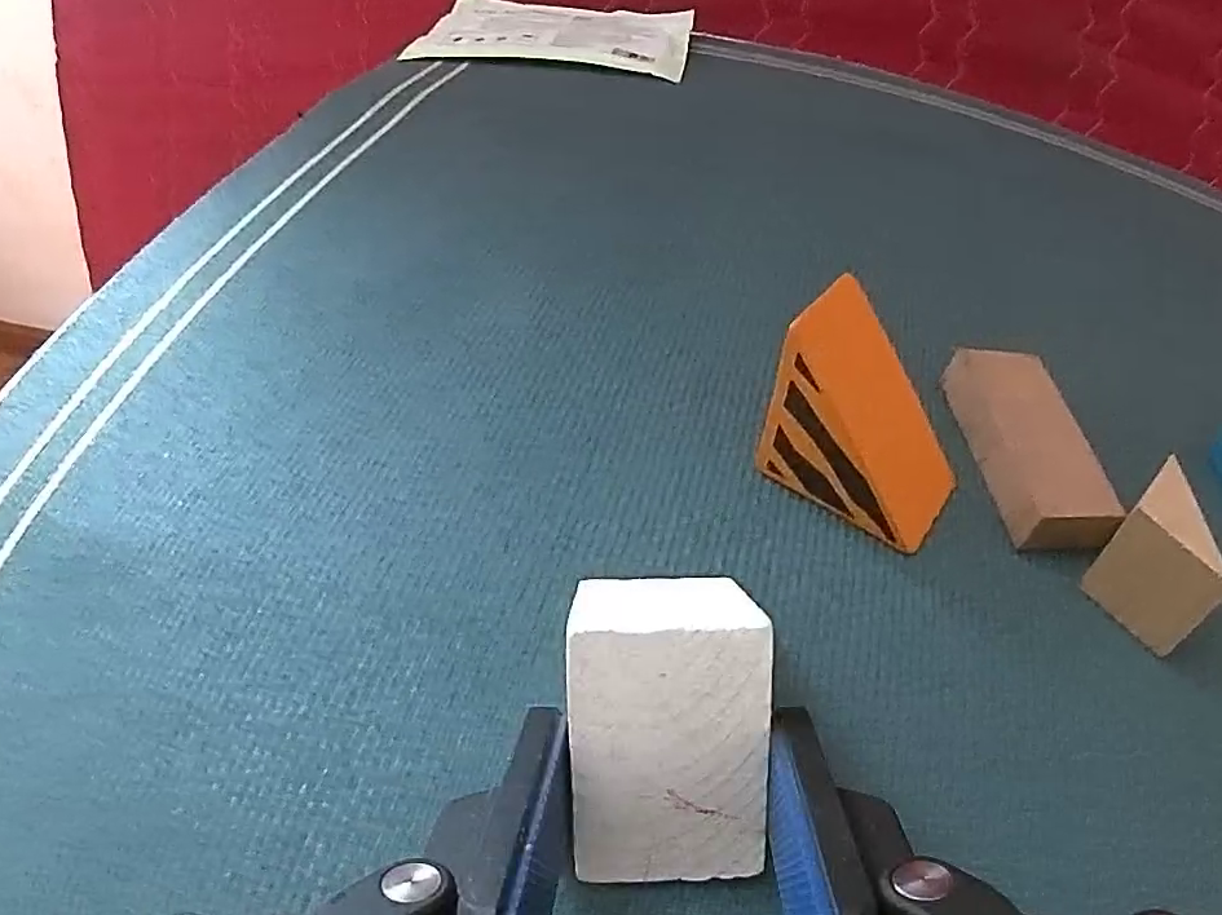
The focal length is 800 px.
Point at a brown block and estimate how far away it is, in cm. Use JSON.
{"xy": [1048, 486], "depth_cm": 17.1}
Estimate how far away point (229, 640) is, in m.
0.14
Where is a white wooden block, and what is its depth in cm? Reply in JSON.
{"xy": [667, 662], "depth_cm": 11.2}
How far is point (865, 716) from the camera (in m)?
0.14
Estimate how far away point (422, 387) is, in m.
0.19
